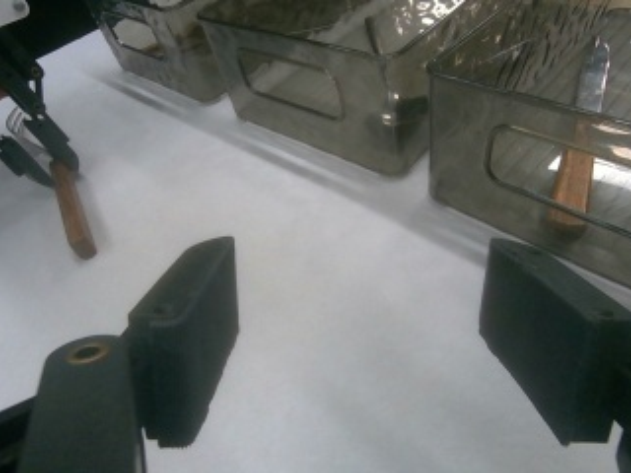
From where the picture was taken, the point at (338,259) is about 0.22 metres away.
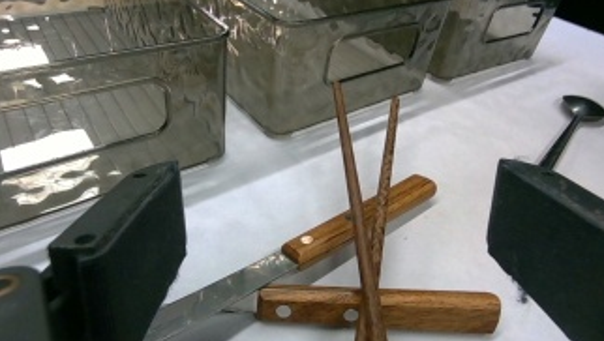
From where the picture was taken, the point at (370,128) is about 0.28 metres away.
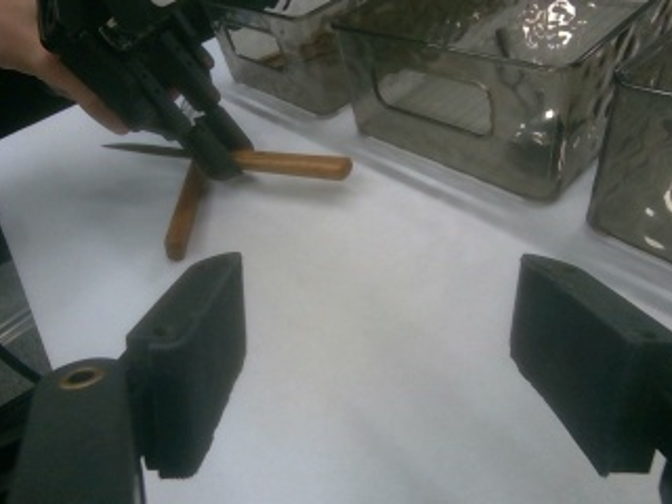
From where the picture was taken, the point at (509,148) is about 0.23 metres away.
